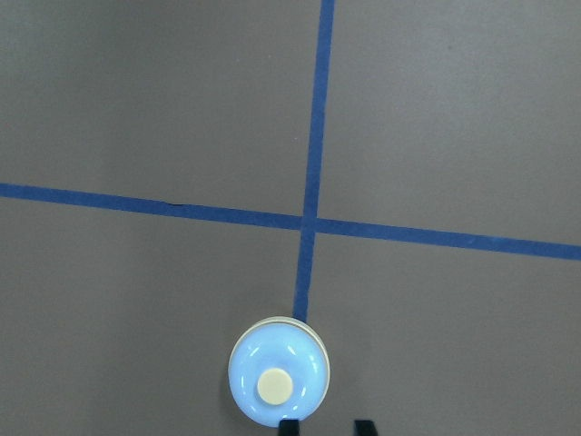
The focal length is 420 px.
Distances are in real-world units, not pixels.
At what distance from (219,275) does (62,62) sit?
0.648ft

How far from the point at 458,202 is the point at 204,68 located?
200 millimetres

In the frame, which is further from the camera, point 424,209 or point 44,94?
point 44,94

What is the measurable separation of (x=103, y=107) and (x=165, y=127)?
0.162ft

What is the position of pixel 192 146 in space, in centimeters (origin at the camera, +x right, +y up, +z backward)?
(-6.9, 4.9, -29.4)

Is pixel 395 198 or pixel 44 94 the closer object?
pixel 395 198

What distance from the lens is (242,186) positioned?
28.9 centimetres

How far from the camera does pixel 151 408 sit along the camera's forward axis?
10.87 inches

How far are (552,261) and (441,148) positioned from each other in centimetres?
10.3

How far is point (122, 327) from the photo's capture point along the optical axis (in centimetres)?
28.3

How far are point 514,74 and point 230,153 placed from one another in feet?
0.67

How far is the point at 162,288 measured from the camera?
28.5cm

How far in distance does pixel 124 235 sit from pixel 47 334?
0.09 meters

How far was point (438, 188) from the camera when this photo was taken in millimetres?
282

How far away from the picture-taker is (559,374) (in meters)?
0.27

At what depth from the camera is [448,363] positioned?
10.59 inches

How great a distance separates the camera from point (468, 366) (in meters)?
0.27

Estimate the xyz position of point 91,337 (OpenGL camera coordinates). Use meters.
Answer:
(-0.135, -0.082, -0.283)

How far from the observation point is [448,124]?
11.27 inches

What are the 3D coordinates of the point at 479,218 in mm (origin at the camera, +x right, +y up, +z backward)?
(126, -1, -278)
